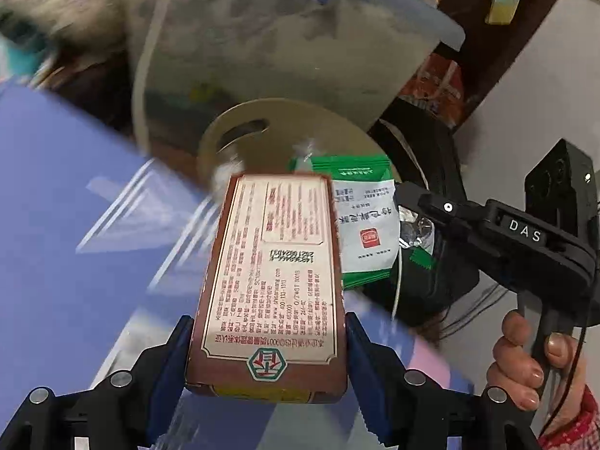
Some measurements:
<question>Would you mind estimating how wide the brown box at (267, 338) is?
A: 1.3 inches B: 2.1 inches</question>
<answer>B</answer>
